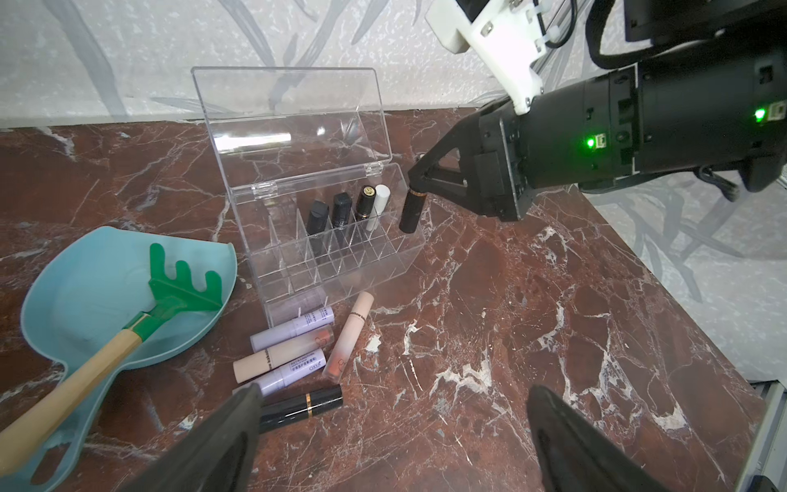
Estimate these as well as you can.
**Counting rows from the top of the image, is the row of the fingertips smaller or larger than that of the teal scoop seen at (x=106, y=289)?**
Larger

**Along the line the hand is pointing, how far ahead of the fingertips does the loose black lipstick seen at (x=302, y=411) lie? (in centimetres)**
9.2

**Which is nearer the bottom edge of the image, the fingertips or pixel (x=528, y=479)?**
Pixel (x=528, y=479)

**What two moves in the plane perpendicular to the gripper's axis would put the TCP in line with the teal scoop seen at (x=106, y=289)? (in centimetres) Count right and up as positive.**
-26.8, -6.4

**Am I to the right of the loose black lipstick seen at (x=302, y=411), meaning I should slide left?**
Yes

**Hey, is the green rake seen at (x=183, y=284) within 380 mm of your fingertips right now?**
Yes

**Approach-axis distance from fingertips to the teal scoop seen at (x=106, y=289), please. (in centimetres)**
15.1

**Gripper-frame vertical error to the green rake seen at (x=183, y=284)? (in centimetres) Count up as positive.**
-6.4

